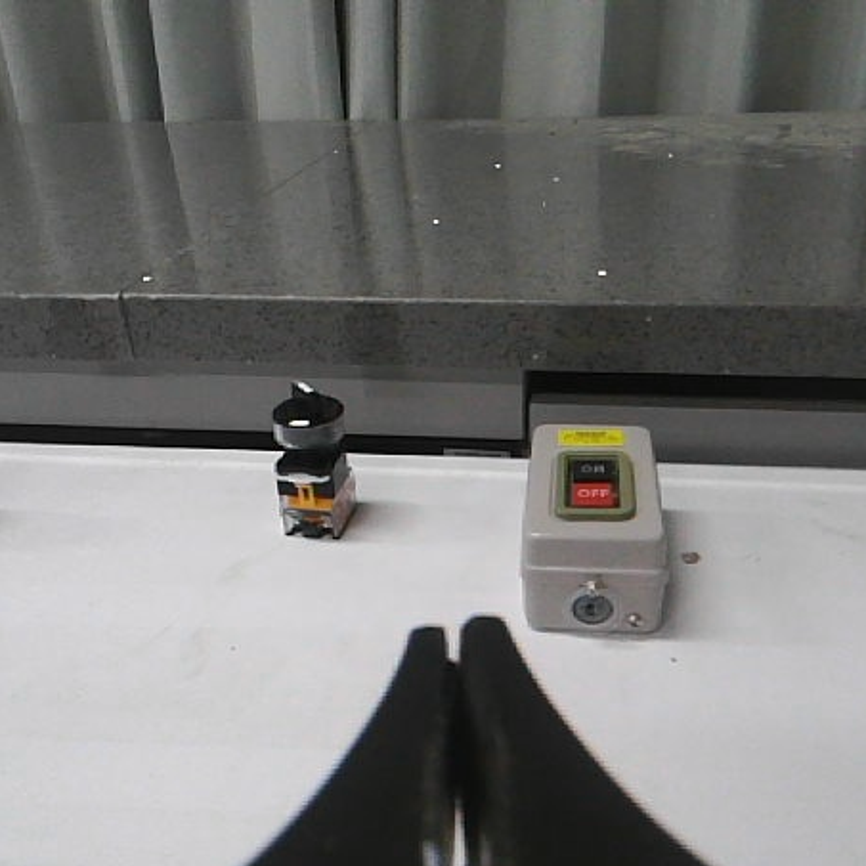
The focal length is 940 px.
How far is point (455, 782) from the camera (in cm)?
8.4
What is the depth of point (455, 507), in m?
0.495
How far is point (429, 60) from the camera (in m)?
1.056
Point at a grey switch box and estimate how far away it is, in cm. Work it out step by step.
Position in the image: (595, 524)
Edges: (522, 529), (666, 529)
Size in pixels = 666 − 522 = 144 px
Real size ≈ 5.7 cm
Distance = focal length × real size / size in pixels = 940 × 5.7 / 144 = 37.2 cm
